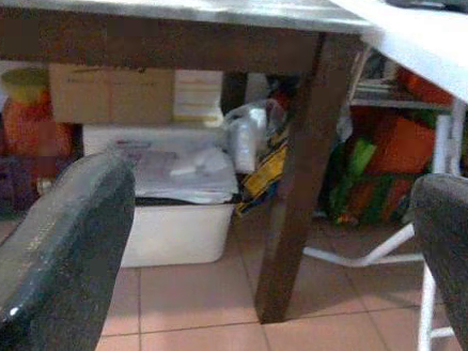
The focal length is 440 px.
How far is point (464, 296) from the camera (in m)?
0.08
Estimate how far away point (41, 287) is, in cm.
5.9
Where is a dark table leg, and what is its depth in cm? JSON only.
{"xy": [323, 91], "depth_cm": 71.9}
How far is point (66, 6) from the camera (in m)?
0.54
